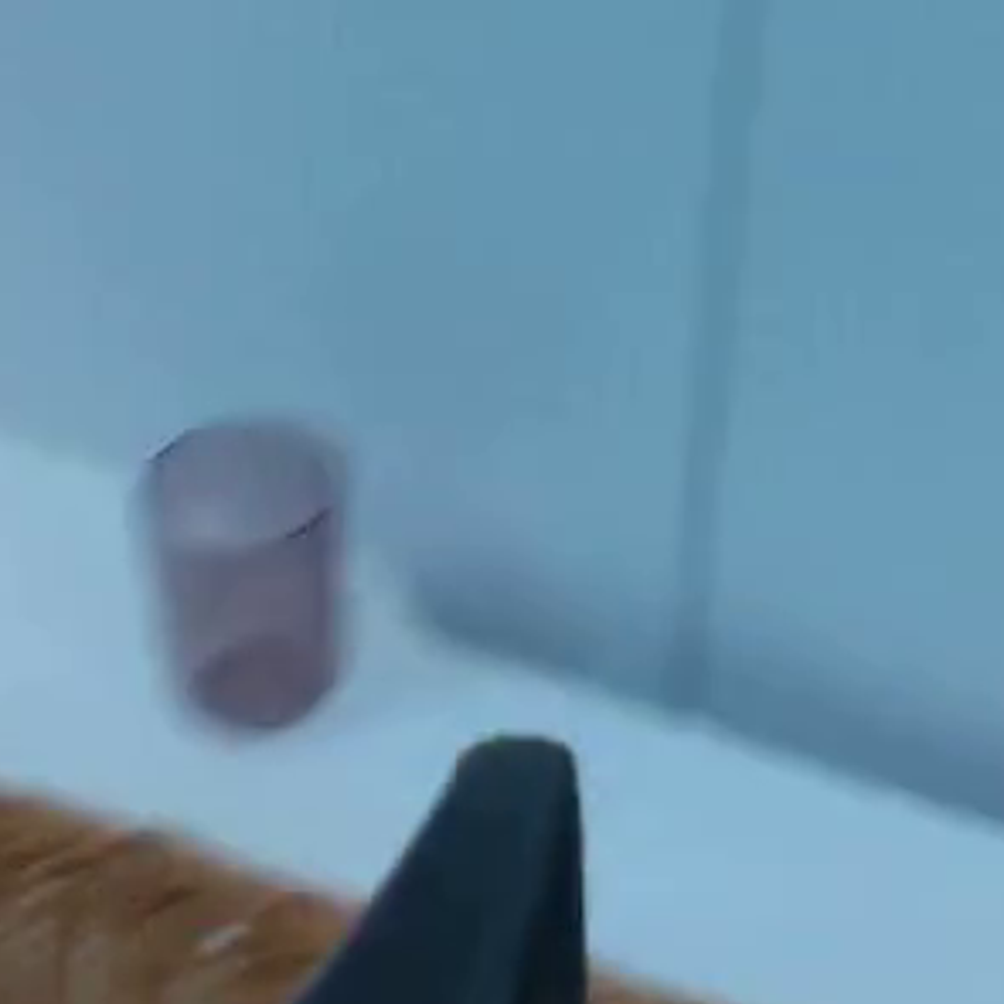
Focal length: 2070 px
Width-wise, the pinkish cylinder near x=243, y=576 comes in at 2.6in.
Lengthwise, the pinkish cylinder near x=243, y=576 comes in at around 4.4in.
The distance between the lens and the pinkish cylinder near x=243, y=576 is 27.7in.
